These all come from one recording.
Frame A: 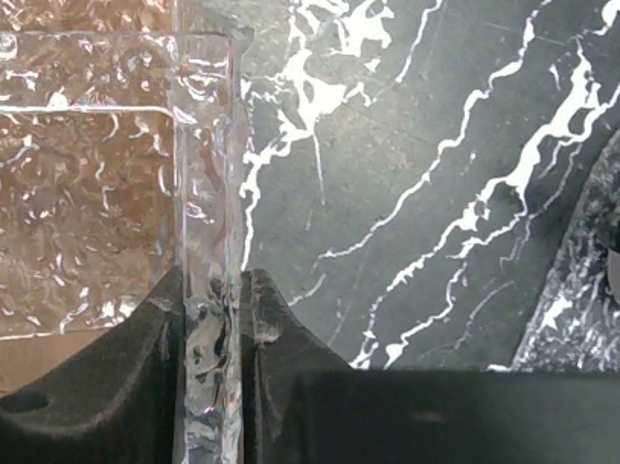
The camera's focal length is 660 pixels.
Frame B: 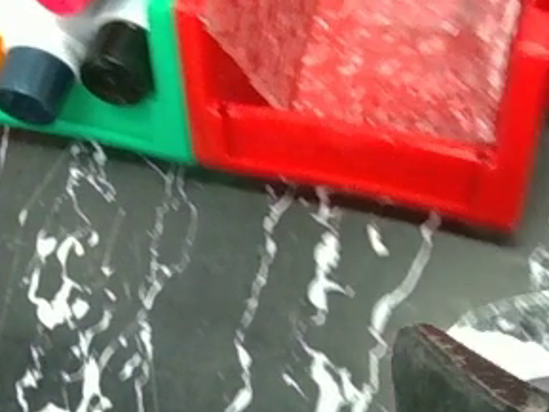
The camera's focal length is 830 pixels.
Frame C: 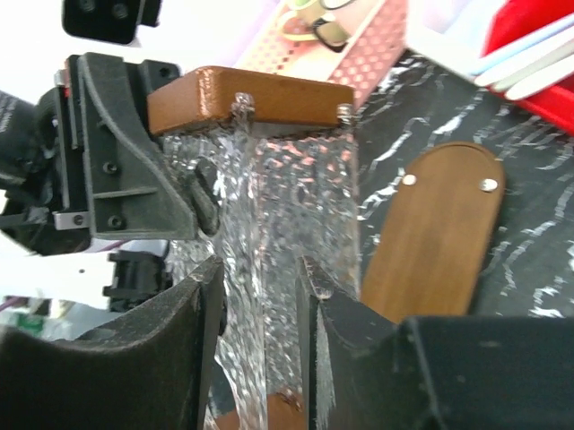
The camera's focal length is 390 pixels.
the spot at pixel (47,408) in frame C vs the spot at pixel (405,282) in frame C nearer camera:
spot at pixel (47,408) in frame C
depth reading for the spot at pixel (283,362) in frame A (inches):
3.5
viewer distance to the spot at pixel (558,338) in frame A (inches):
12.9
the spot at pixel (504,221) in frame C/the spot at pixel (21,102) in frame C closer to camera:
spot at pixel (21,102) in frame C
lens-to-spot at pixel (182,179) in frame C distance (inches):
7.0
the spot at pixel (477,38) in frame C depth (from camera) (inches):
17.3
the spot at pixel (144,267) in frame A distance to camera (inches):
4.7
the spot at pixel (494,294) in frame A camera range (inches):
12.5
